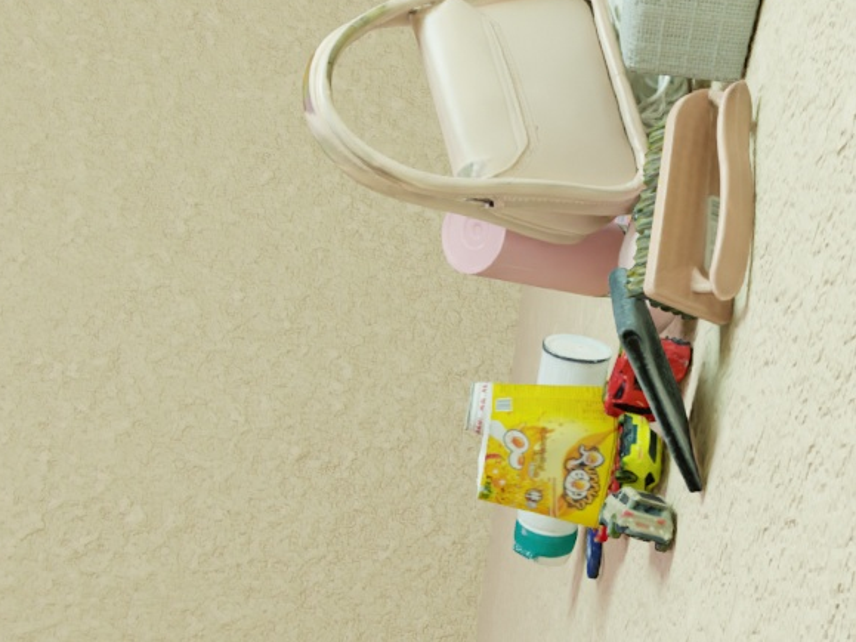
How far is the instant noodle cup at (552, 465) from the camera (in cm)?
110.0
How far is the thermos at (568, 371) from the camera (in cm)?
130.3
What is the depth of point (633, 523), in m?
0.902
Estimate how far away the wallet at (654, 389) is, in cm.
83.6
